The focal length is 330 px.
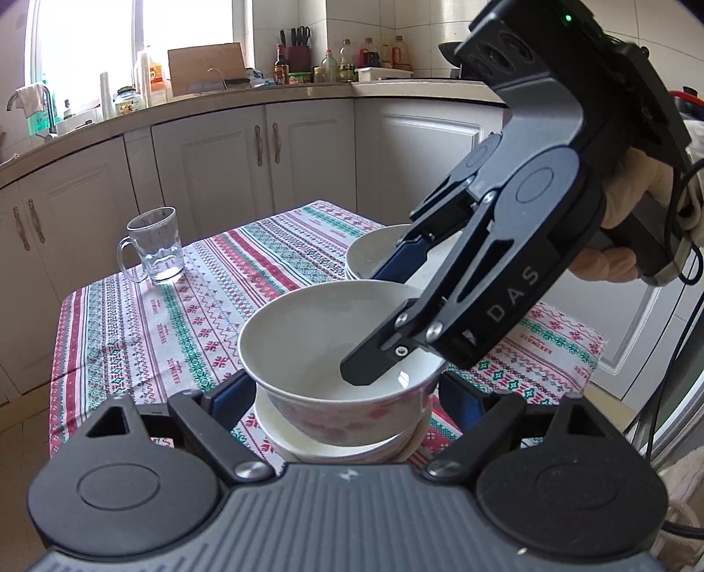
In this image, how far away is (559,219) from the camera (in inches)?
3.03

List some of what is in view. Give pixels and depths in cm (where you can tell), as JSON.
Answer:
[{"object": "glass mug", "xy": [154, 251]}, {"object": "patterned tablecloth", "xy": [198, 317], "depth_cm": 36.6}]

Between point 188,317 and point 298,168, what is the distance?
0.878 meters

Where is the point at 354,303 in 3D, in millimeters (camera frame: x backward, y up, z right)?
(-197, -4, 3)

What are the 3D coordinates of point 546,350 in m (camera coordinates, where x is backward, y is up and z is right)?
(-0.291, -0.055, 0.203)

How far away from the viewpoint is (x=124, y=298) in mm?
403

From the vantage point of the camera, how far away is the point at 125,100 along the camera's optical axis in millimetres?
881

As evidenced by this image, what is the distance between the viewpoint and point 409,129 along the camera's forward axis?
952 millimetres

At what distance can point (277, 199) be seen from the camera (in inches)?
43.63

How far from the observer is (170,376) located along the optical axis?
28.5 cm

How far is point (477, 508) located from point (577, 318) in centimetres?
92.6

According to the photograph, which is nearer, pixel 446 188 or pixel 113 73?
pixel 446 188

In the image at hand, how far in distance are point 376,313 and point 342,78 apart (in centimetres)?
140.8

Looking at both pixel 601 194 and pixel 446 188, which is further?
pixel 446 188

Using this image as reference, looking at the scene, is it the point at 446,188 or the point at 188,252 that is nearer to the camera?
the point at 446,188

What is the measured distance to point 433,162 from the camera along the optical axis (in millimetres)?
939

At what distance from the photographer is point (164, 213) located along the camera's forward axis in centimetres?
43.1

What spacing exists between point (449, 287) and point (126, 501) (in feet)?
0.355
